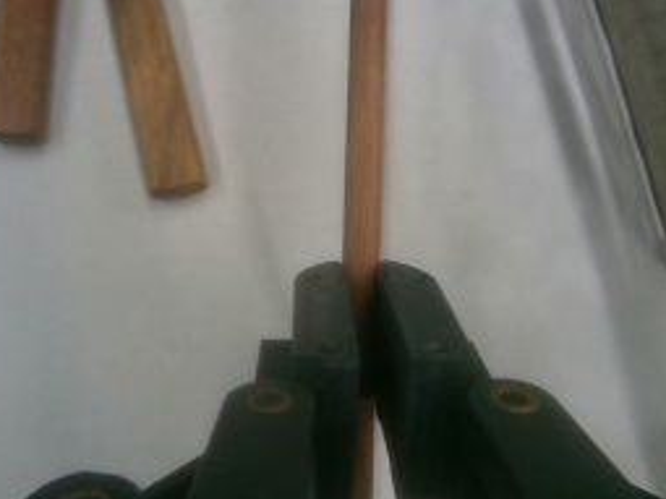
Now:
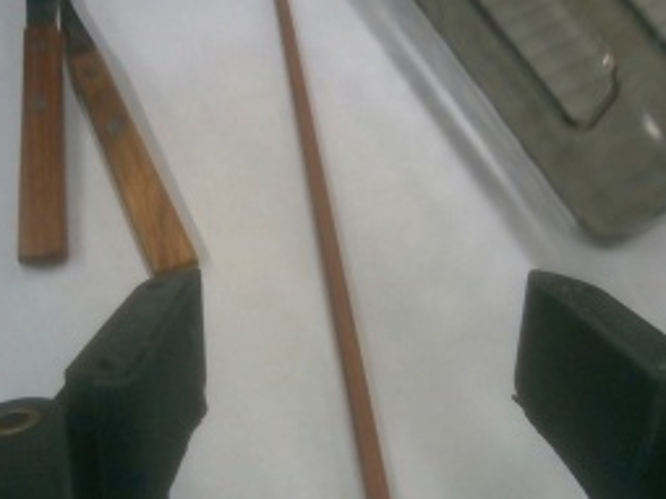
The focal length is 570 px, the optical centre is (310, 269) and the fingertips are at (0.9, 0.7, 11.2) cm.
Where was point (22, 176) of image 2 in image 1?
out of view
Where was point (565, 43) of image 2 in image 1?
out of view
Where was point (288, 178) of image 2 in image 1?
[337, 98]
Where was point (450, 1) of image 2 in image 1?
out of view
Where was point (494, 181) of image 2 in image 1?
[586, 163]
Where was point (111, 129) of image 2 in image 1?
out of view
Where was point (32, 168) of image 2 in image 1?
[12, 9]
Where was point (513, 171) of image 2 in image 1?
[611, 154]
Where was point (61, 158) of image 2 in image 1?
[52, 0]
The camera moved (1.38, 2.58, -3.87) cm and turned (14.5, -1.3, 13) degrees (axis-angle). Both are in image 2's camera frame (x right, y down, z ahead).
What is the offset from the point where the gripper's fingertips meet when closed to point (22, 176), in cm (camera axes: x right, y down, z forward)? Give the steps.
Match in image 1: out of view, so can't triangulate
Depth ~ 20.4 cm
Right of the camera = (x - centre x) * depth / focal length = (22 - 310) * 20.4 / 570 = -10.3 cm
Down from the camera = (y - centre y) * depth / focal length = (176 - 269) * 20.4 / 570 = -3.3 cm
Offset = (right, down, depth) - fingertips = (-10.3, -3.3, 20.4) - (0.9, 0.7, 11.2) = (-11.2, -4.0, 9.2) cm
Between the fingers? no
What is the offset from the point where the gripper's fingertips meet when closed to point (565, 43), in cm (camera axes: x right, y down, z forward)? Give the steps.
Match in image 1: out of view, so can't triangulate
Depth ~ 16.9 cm
Right of the camera = (x - centre x) * depth / focal length = (565 - 310) * 16.9 / 570 = 7.6 cm
Down from the camera = (y - centre y) * depth / focal length = (43 - 269) * 16.9 / 570 = -6.7 cm
Offset = (right, down, depth) - fingertips = (7.6, -6.7, 16.9) - (0.9, 0.7, 11.2) = (6.7, -7.4, 5.7) cm
Between the fingers? no
